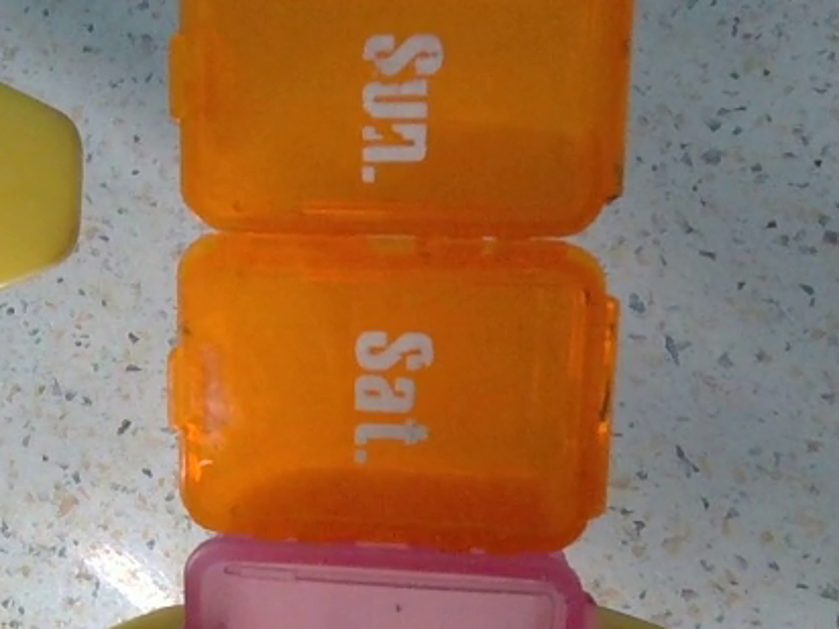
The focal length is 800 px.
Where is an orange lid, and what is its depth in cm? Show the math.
Location: (396, 66)
Edge pixels: (172, 67), (626, 67)
Span in the image = 626 − 172 = 454 px
Physical span ≈ 4.0 cm
Depth = focal length × physical span / span in the image = 800 × 4.0 / 454 = 7.0 cm
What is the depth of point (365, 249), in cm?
7.1
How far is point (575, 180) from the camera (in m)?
0.07
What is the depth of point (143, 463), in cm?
19.2
